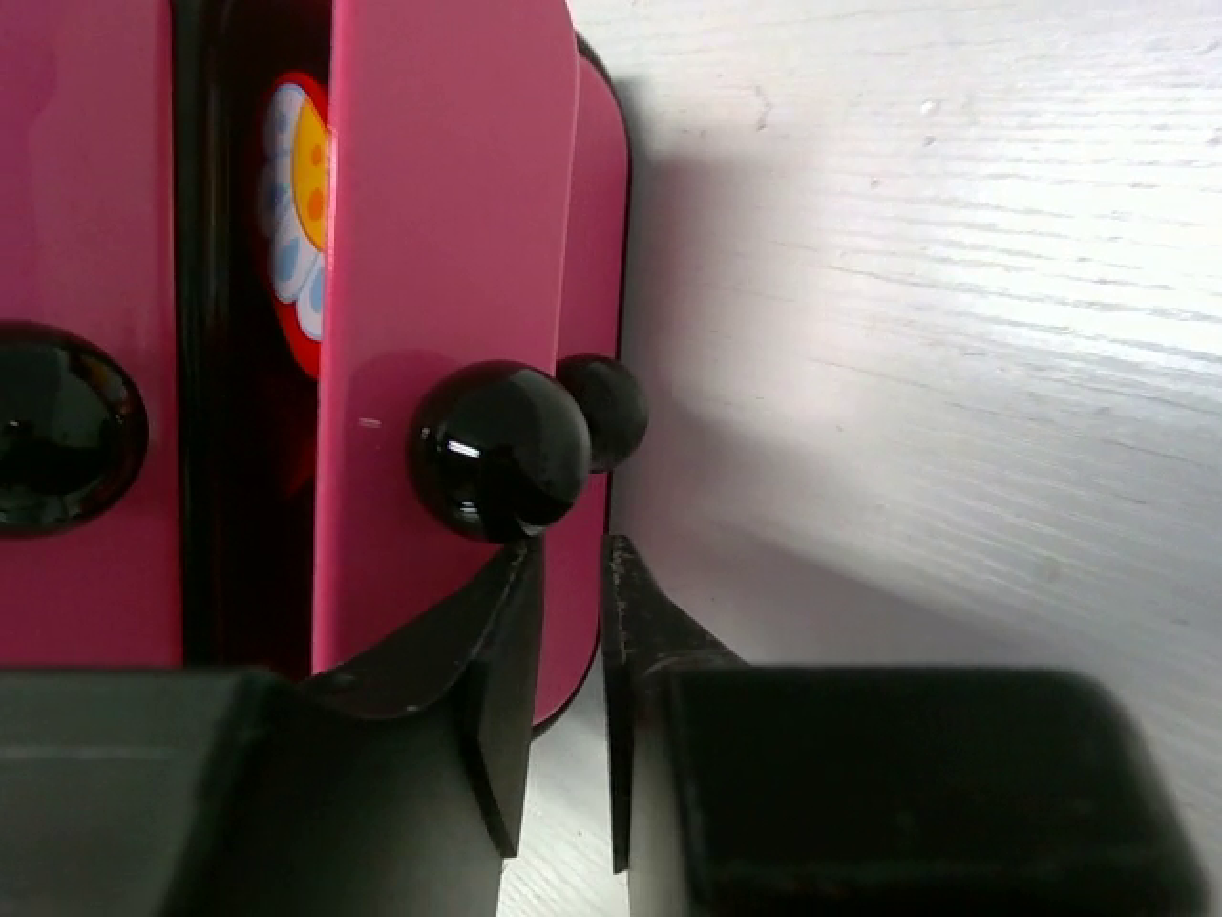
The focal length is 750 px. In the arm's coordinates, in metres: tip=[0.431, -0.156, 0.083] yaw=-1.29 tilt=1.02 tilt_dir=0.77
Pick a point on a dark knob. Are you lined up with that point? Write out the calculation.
Dark knob: pixel (73, 421)
Going straight down, the gripper lands at: (735, 521)
Gap right in the image ≈ -0.023 m
Gap up in the image ≈ 0.024 m
Image right, in the arm's axes = (cos(yaw), sin(yaw)) = (cos(-1.29), sin(-1.29)) = (0.277, -0.961)
Image up, in the arm's axes = (-sin(yaw), cos(yaw)) = (0.961, 0.277)
Move = gap right × image right + gap up × image up = -0.023 × (0.277, -0.961) + 0.024 × (0.961, 0.277) = (0.017, 0.029) m
Goal = tip + move = (0.431, -0.156) + (0.017, 0.029) = (0.448, -0.127) m
Length of the move = √(0.017² + 0.029²) = 0.034 m
Lined up (within 0.02 m)? 0.034 ≥ 0.02, so no
